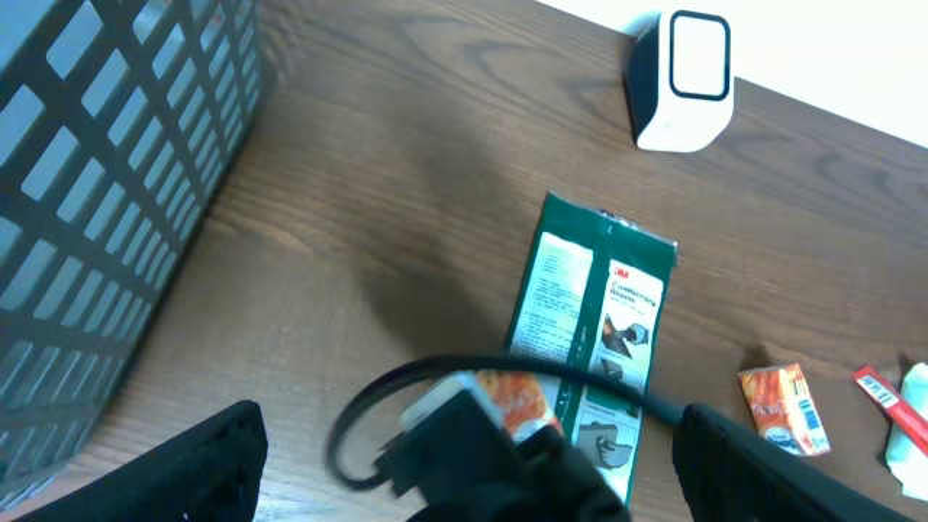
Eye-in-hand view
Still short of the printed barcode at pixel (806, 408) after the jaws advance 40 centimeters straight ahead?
No

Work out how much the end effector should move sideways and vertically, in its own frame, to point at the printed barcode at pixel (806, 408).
Right: 292 millimeters / down: 217 millimeters

